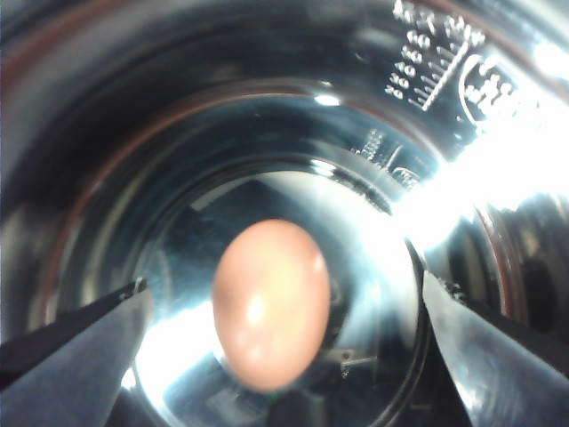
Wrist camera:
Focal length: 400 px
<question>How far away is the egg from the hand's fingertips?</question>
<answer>0.012 meters</answer>
